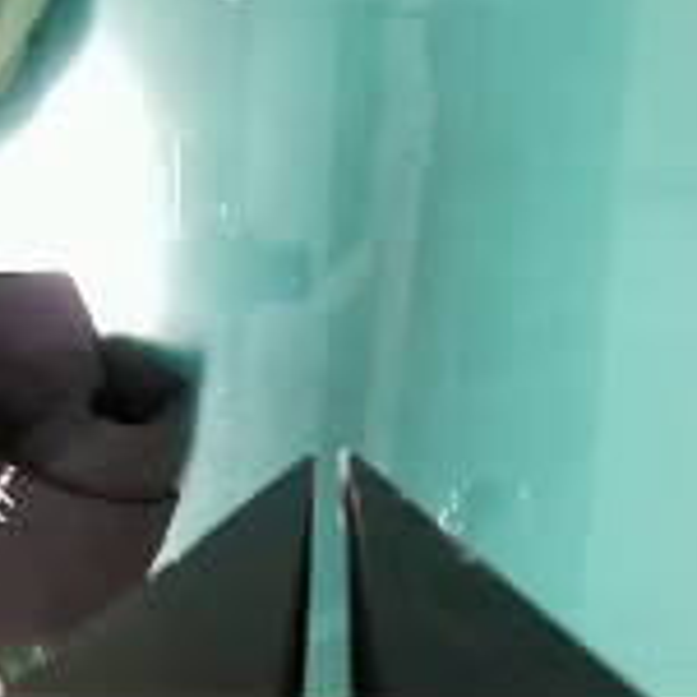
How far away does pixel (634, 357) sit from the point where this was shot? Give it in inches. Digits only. 19.2
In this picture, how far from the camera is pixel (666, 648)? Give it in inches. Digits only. 20.1
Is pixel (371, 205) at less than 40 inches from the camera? yes
